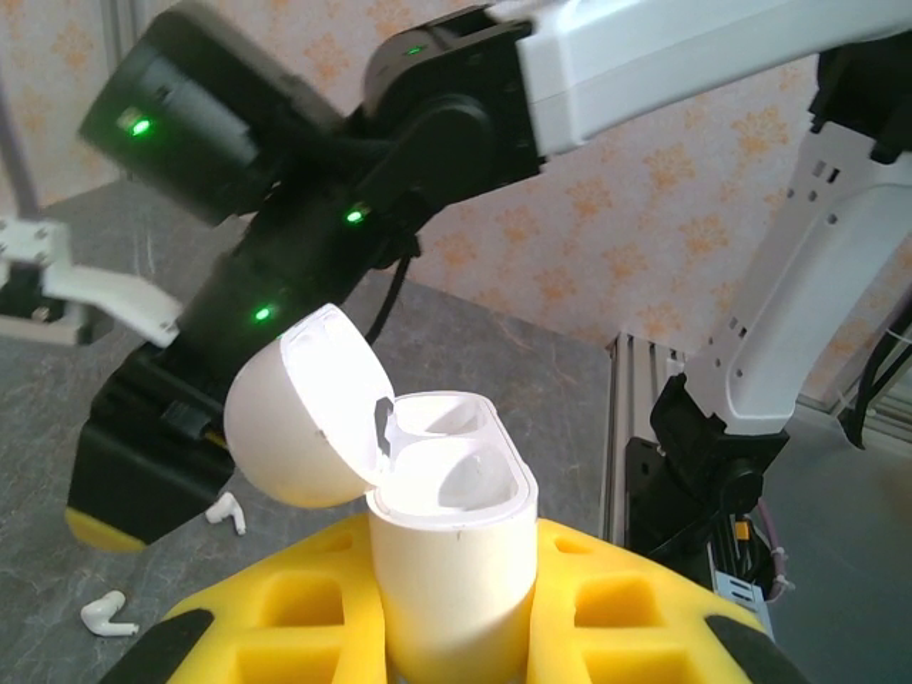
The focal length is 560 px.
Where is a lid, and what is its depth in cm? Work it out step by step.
Position in the image: (308, 405)
Opposite edges: (265, 348), (361, 493)
Apparent span = √((361 - 265)² + (493 - 348)²) = 174 px
True span ≈ 2.0 cm
Distance = focal length · true span / apparent span = 560 · 2.0 / 174 = 6.4 cm
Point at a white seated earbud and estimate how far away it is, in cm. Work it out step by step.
Position in the image: (96, 613)
Opposite edges: (99, 599), (116, 635)
Apparent span = √((116 - 99)² + (635 - 599)²) = 40 px
True span ≈ 2.3 cm
Distance = focal length · true span / apparent span = 560 · 2.3 / 40 = 32.2 cm
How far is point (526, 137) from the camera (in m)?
0.221
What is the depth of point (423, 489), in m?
0.067
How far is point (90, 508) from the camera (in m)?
0.230
